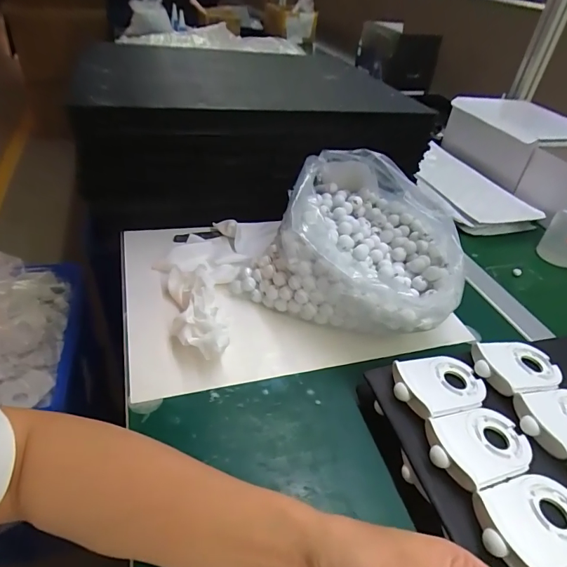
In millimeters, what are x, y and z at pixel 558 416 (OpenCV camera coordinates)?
(236, 114, 356)

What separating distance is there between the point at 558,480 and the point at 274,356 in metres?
0.254

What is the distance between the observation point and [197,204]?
56.5 cm

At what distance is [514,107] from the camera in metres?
1.001

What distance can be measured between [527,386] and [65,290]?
2.870ft

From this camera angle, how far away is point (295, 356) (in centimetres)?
42.7

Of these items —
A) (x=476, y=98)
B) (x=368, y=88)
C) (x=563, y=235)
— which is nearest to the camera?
(x=563, y=235)

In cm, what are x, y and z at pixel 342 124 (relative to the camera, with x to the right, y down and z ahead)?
(7.8, -21.1, 55.0)

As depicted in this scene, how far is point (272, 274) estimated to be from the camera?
46.7 centimetres

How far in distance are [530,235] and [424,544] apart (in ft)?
2.118

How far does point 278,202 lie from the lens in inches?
23.05

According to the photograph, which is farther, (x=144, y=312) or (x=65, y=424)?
(x=144, y=312)

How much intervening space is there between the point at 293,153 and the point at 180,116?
0.491 ft

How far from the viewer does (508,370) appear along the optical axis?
387mm

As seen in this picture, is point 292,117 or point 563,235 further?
point 563,235

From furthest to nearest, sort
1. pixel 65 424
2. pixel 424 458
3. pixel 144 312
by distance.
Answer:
pixel 144 312
pixel 424 458
pixel 65 424

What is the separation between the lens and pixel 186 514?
251 millimetres

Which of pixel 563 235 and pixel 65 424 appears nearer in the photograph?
pixel 65 424

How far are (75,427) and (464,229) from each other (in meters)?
0.623

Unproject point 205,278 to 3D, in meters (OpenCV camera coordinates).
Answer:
(-0.087, -0.005, 0.463)

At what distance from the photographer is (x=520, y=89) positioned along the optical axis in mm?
1036

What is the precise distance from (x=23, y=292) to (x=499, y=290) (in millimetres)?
865

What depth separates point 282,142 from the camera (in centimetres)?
53.1
